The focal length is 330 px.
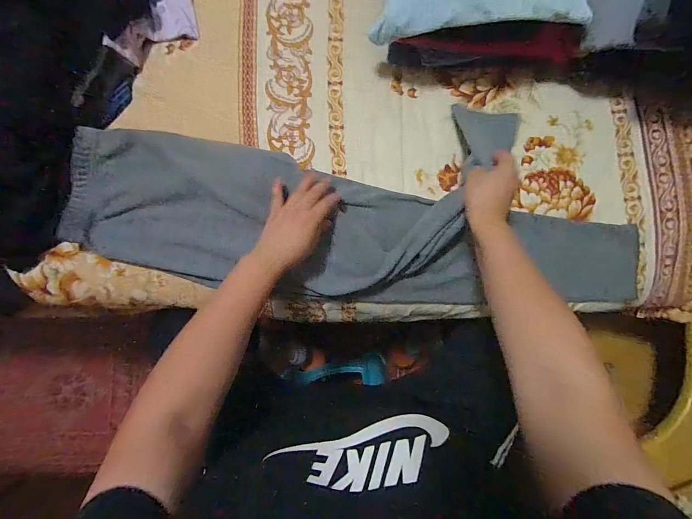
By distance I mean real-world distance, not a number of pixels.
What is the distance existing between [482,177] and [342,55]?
1.042 feet

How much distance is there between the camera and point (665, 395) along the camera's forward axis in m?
0.685

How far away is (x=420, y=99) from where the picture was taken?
55.4cm

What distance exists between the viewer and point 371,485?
0.820 ft

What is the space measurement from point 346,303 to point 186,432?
286 mm

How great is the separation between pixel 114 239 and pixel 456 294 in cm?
54.4

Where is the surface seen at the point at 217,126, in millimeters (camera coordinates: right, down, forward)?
(-205, -214, 524)

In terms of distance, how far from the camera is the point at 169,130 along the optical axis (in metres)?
0.512

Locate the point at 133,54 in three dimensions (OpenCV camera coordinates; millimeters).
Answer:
(-344, -331, 529)

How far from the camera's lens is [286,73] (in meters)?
0.535

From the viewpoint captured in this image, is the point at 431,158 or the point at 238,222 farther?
the point at 431,158

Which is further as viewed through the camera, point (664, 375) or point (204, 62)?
point (664, 375)

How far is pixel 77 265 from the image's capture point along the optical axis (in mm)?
513

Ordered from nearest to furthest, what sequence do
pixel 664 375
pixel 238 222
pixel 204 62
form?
pixel 238 222
pixel 204 62
pixel 664 375

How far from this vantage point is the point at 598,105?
54.1cm

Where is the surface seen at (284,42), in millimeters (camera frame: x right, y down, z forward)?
(-101, -356, 538)

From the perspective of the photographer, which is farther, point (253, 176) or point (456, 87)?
point (456, 87)

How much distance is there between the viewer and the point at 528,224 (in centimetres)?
52.6

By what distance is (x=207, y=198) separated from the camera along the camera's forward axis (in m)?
0.497

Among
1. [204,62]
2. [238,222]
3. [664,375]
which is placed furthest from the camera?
[664,375]

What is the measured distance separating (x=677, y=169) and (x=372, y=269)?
1.689 feet

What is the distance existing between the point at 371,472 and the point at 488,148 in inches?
16.19

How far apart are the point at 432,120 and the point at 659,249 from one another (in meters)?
0.414
